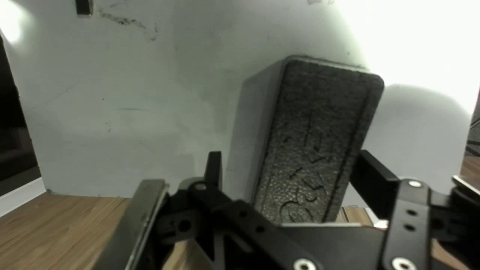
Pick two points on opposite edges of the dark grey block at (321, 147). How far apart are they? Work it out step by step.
True size ≈ 4.9 cm
Edge pixels: (268, 134), (356, 156)
Size in pixels = √((356 - 268)² + (156 - 134)²) = 91 px
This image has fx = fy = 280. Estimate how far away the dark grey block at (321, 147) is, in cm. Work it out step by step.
Depth = focal length × true size / size in pixels = 280 × 4.9 / 91 = 15.1 cm
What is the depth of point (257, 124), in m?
0.180
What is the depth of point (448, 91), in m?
0.154
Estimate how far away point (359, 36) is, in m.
0.156
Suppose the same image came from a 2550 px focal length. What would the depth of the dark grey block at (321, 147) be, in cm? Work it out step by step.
Depth = focal length × true size / size in pixels = 2550 × 4.9 / 91 = 137.3 cm
